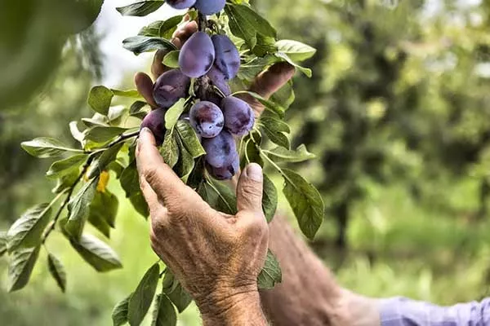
Physically, the cluster of plums at (208, 102) is about 161mm in length.
The true width of the green leaf at (304, 202) is 32mm.
The cluster of plums at (208, 102) has a depth from the camera of 1039mm.
From the image, the width of the cluster of plums at (208, 102) is estimated at 92mm.
The distance from the cluster of plums at (208, 102) to the green leaf at (304, 202) is 189mm.
